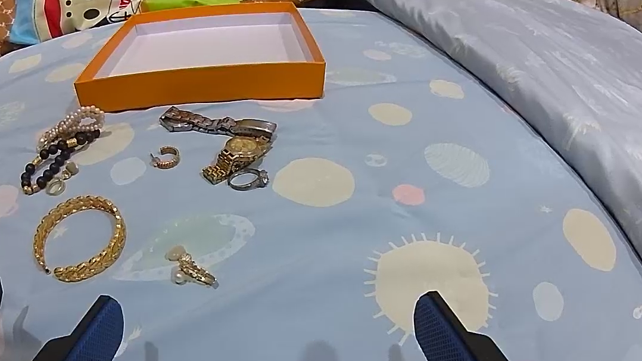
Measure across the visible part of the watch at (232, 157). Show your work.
Actual size ≈ 4.2 cm
Opposite edges: (205, 178), (258, 139)
Size in pixels = √((258 − 205)² + (178 − 139)²) = 66 px
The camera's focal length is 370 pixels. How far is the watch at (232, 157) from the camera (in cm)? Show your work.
Distance = focal length × actual size ÷ size in pixels = 370 × 4.2 ÷ 66 = 23.5 cm
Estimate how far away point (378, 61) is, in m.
0.353
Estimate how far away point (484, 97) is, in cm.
30.6
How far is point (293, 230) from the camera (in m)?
0.192
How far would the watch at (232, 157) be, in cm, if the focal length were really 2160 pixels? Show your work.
Distance = focal length × actual size ÷ size in pixels = 2160 × 4.2 ÷ 66 = 137.5 cm
